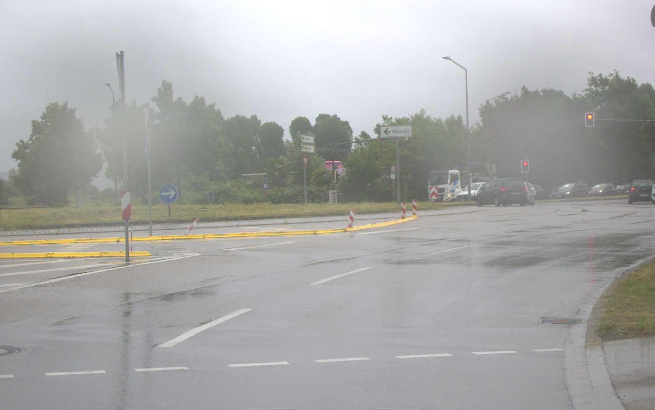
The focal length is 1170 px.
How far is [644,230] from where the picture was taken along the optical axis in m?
8.57

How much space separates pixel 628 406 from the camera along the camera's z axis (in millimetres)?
7968

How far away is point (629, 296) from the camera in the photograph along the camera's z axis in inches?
530

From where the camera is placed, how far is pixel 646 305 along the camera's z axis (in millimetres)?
12774

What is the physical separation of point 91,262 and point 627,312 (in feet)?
37.1

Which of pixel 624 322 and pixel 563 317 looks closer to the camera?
pixel 624 322

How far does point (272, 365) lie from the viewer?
9.45 meters

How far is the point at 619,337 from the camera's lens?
35.7 ft

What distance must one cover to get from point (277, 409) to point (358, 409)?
535 mm

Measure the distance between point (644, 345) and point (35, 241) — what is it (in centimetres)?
1841

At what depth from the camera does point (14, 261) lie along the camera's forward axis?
20.9m

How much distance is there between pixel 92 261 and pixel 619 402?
1408 cm

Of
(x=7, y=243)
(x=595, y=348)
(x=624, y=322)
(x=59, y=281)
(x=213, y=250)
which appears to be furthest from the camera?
(x=7, y=243)

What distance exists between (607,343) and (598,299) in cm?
380

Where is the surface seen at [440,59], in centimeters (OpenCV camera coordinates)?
(444, -539, 4505)

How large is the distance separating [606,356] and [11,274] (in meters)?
10.9

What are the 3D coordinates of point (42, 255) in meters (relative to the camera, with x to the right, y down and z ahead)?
(-5.27, 1.02, 21.81)

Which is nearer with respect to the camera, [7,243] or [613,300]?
[613,300]

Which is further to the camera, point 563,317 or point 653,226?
point 563,317

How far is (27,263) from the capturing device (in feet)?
66.5

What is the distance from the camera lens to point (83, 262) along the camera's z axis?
20.8 metres

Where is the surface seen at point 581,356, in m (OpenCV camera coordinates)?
(2.24, 1.35, 10.23)

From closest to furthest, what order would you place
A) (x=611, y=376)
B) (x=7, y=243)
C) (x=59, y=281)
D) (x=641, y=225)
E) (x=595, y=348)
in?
(x=641, y=225) < (x=611, y=376) < (x=595, y=348) < (x=59, y=281) < (x=7, y=243)
